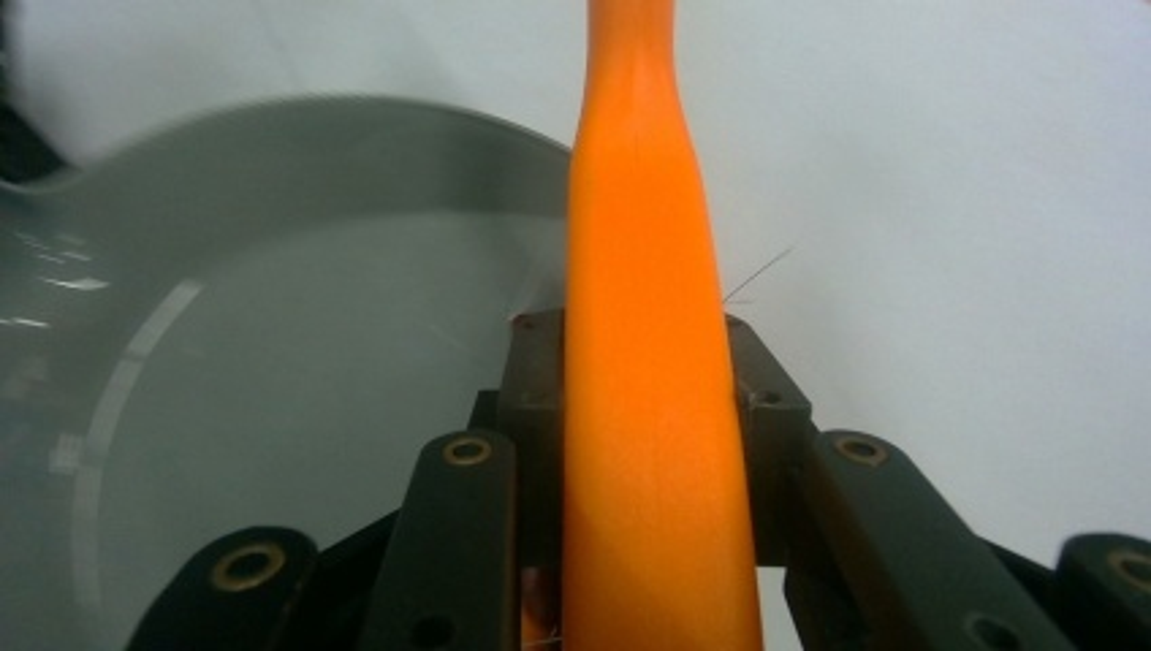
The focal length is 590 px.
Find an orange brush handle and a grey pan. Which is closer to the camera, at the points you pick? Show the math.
Orange brush handle: at (658, 522), depth: about 6.9 cm
Grey pan: at (270, 278), depth: about 17.6 cm
Depths: 6.9 < 17.6
Closer to the camera: orange brush handle
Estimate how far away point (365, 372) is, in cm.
16.1
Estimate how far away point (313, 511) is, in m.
0.144
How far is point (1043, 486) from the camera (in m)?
0.142
